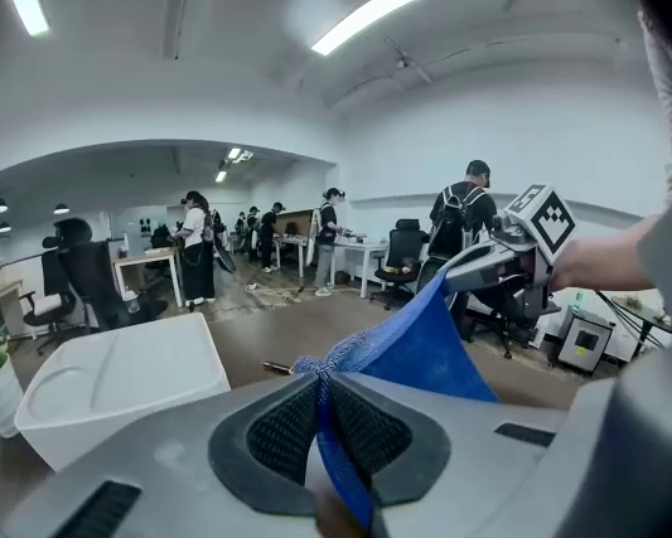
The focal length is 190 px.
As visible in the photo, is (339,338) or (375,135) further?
(375,135)

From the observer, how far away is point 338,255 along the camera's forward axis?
3.341 meters

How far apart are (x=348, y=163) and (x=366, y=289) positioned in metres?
2.114

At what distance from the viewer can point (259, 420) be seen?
2.18 inches

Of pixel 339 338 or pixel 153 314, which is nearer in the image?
pixel 339 338

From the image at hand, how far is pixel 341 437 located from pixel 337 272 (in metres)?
3.223

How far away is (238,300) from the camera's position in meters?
2.377

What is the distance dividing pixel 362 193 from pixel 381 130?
1.003 metres

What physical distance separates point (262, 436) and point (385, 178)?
3029mm

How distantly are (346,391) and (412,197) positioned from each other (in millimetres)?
2803

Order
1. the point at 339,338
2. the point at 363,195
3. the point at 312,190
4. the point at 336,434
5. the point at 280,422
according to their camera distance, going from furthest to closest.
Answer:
the point at 312,190 > the point at 363,195 > the point at 339,338 > the point at 336,434 > the point at 280,422

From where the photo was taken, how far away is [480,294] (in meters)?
0.241

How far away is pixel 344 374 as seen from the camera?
0.099 meters

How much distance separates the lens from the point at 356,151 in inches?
113.34

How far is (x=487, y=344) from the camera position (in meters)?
1.509

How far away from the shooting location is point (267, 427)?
0.192 feet

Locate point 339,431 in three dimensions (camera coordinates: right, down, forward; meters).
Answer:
(0.004, 0.095, 0.090)

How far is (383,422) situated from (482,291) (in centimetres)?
25.6

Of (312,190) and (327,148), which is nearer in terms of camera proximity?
(327,148)

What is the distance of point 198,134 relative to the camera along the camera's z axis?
1.665 m

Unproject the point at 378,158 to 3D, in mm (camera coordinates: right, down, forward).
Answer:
(654, -1656, 2635)

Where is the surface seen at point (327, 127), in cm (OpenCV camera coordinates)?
(-10.6, -231.2, 274.4)

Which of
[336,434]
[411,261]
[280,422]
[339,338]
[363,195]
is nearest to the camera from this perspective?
[280,422]
